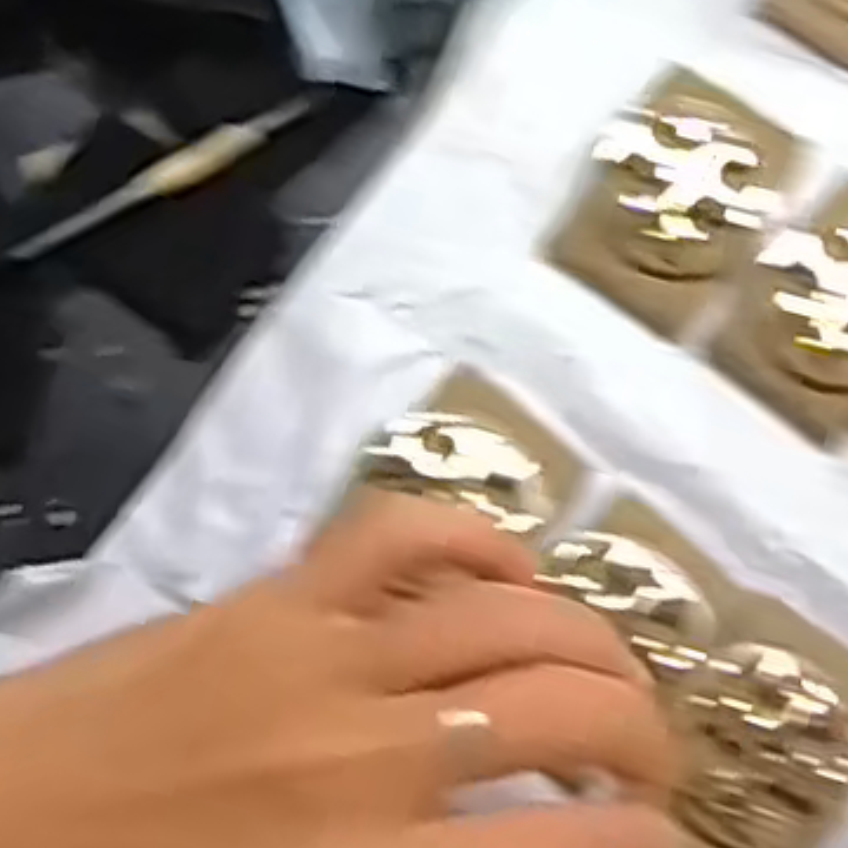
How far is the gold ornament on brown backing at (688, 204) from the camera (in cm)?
34.8
